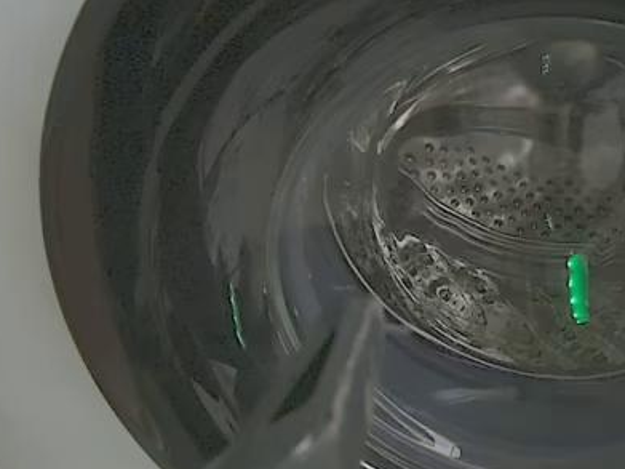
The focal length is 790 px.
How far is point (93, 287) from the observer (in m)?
0.450

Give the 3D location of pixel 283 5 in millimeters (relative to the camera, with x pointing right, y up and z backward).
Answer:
(-10, 94, -344)

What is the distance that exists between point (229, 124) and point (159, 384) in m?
0.168

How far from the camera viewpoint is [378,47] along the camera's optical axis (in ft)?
1.153

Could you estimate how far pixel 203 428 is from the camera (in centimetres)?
48.3

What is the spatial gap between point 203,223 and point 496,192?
0.504 ft

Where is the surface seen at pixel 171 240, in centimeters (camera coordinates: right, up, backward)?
(-6.7, -0.4, -42.8)

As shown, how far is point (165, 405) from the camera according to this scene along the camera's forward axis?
0.482 meters

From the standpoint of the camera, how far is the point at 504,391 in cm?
50.1

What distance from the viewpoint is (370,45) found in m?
0.350

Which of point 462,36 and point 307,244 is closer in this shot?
point 462,36

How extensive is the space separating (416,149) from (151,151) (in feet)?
0.419

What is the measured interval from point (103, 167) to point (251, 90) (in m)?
0.085

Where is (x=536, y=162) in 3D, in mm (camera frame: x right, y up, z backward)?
(119, 40, -416)

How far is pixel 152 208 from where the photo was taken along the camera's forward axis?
419 millimetres

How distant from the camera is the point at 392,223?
45.9cm

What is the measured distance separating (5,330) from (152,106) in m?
0.226

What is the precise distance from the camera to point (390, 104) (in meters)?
0.383

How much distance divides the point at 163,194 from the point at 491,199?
0.169 metres
